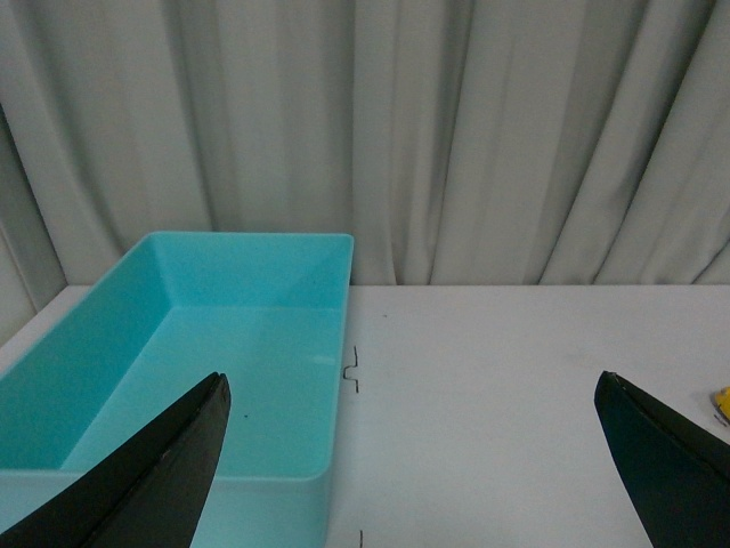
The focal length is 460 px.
nearer the camera? the point at (465, 256) or the point at (371, 429)
The point at (371, 429).
Judge whether the point at (105, 45) lies more than 30 cm away from the camera. Write 1 for yes and 0 for no.
1
Estimate the distance from the camera to the point at (298, 202).
51.4 cm.
What depth does the camera see the point at (421, 102) at?
45.6 cm.
